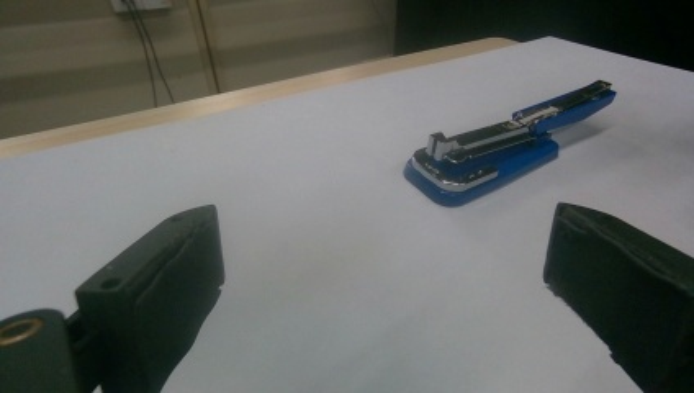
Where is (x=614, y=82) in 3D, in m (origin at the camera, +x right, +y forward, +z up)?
(0.325, 0.428, 0.139)

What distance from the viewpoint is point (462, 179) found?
25.0 cm

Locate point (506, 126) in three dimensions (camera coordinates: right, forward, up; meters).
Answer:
(0.126, 0.280, 0.055)

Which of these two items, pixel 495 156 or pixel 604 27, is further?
pixel 604 27

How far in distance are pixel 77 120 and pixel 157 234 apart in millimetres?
1430

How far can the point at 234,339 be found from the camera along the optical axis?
0.17 meters

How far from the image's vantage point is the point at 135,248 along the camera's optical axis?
70 mm

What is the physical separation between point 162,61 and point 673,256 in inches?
58.21

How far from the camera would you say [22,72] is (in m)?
1.05

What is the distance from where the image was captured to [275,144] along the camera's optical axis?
0.32 m

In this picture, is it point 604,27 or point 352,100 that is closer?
point 352,100

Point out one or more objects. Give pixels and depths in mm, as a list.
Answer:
- stapler (513, 140): 277 mm

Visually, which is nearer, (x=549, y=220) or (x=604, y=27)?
(x=549, y=220)

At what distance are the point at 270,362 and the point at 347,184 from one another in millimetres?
143

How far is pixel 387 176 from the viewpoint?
11.03 inches

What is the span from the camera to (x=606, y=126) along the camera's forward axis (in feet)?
1.13

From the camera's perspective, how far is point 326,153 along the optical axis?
0.31 metres

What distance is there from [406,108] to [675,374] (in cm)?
33.6
